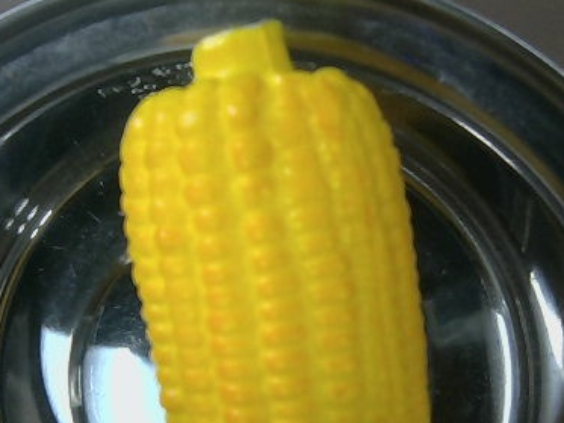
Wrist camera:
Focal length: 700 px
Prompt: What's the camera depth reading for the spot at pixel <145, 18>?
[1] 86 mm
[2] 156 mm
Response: 2

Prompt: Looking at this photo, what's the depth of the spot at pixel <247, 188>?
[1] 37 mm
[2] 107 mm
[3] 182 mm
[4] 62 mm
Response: 2

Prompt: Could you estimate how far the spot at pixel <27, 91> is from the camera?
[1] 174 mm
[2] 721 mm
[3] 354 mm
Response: 1

